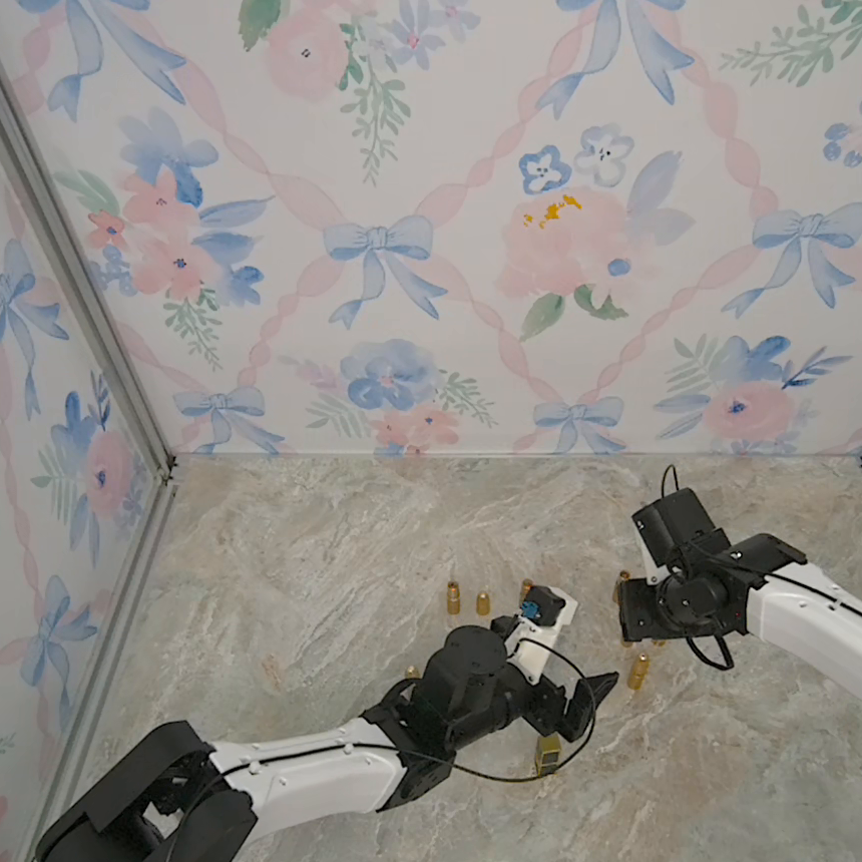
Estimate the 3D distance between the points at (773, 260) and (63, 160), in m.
0.899
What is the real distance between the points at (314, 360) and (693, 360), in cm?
56.9
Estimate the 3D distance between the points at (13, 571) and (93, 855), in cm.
55.9
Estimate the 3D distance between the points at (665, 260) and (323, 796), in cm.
80.7
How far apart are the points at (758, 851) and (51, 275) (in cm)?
111.8
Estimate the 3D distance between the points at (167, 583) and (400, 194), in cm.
62.6
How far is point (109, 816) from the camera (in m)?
0.463
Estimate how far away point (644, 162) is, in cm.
91.0
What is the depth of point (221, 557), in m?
1.110
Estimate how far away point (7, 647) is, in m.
0.863
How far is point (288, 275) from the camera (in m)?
1.013
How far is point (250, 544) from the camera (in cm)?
112.6
